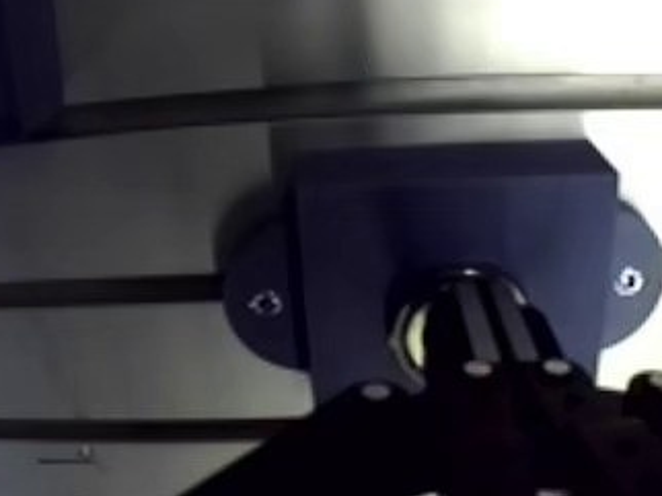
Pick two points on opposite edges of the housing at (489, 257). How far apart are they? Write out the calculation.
Physical size ~ 11.5 cm
Opposite edges: (225, 286), (656, 240)
Size in pixels = sqrt((656 - 225)**2 + (286 - 240)**2) = 433 px
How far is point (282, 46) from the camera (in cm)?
18.5
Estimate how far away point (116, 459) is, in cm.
24.1
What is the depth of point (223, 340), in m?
0.221
